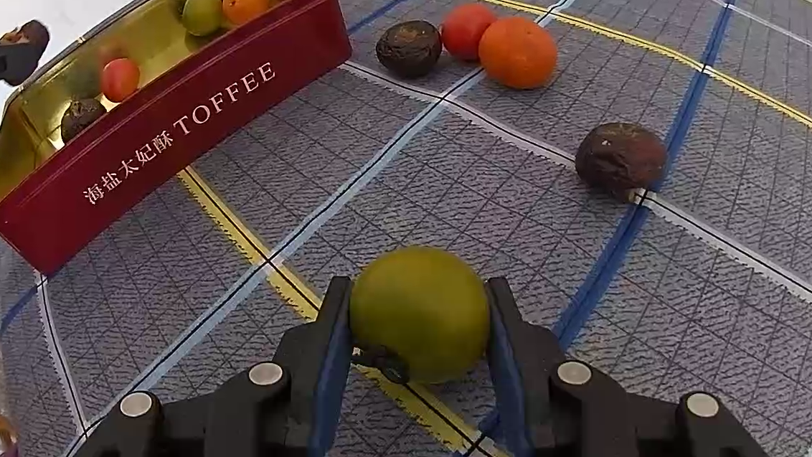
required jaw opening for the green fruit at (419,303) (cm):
4
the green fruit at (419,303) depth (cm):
10
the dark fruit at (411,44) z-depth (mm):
218
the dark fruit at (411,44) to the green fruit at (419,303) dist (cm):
15
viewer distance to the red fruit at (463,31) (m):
0.22
